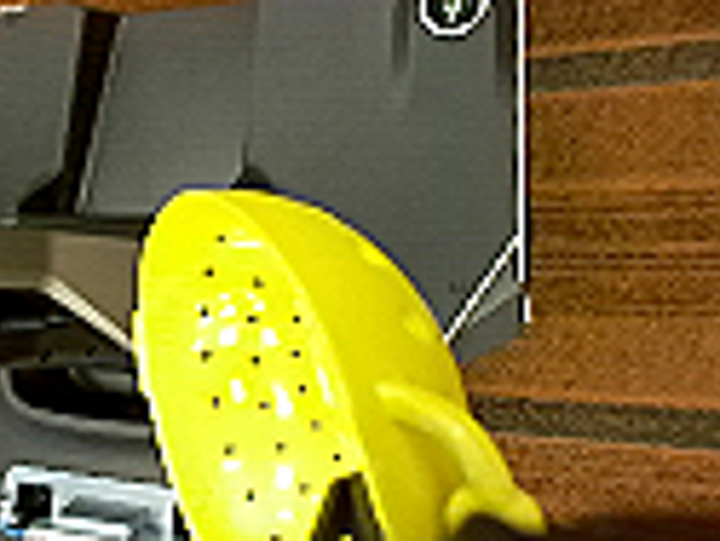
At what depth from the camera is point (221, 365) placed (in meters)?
0.20

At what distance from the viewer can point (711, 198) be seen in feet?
2.13

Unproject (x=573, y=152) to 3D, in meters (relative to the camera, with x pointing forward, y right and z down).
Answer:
(0.677, 0.270, -0.151)

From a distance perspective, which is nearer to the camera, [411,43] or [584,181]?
[411,43]

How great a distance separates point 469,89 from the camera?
0.41 m

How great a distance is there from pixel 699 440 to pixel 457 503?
26.58 inches

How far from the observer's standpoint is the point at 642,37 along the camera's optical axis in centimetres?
66.8

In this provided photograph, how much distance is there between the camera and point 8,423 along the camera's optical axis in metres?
0.48

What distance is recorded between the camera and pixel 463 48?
416mm

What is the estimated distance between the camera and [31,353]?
0.29 metres

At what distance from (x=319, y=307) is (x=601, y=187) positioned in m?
0.64

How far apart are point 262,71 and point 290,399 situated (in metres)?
0.34

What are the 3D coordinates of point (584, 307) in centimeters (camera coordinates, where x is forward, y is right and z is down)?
(67.0, 28.2, 4.7)

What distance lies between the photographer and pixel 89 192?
0.53m

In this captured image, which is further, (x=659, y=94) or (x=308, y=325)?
(x=659, y=94)

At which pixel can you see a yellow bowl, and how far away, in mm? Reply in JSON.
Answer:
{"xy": [285, 388], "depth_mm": 197}

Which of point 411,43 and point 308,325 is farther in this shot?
point 411,43

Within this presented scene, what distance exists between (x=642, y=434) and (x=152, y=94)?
0.69 metres
